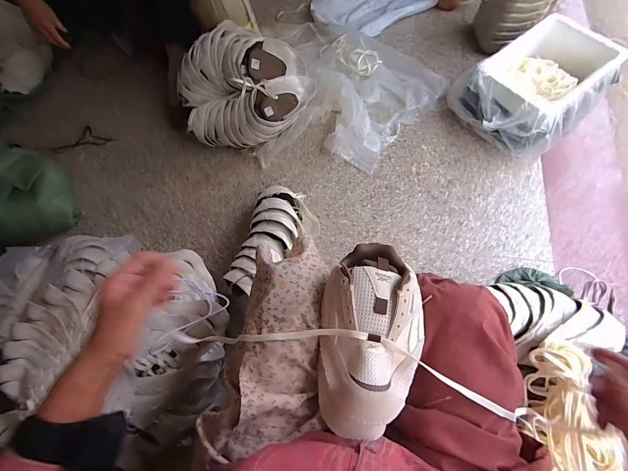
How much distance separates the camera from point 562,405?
52.5 cm

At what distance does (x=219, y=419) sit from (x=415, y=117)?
1.021 metres

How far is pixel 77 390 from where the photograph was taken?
27.5cm

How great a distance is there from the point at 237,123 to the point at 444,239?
732 mm

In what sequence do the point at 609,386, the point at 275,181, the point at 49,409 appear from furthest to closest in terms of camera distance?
the point at 275,181 > the point at 609,386 > the point at 49,409

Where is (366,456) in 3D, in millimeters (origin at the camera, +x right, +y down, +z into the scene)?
(52, 218, 288)

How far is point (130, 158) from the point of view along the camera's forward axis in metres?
1.035

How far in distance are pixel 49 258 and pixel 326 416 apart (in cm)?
83.3

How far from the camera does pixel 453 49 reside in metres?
1.109

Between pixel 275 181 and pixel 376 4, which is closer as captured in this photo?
pixel 275 181

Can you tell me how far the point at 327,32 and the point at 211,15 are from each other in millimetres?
470

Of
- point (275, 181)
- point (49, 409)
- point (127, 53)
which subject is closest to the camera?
point (49, 409)

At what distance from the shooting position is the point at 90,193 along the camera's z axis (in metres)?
0.948

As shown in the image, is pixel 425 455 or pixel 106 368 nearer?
pixel 106 368

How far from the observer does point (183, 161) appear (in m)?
1.026

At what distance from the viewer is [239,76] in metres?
0.891

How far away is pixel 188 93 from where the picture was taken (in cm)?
92.3

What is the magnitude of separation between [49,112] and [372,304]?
1.424 metres

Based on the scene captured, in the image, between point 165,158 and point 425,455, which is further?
point 165,158

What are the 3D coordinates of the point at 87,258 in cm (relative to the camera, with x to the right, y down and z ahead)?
(-58.4, 5.8, 75.1)

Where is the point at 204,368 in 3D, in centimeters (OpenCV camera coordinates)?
(-23.9, 29.1, 63.5)

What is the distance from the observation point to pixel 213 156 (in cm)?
102.3

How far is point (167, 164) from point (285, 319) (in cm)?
87.4
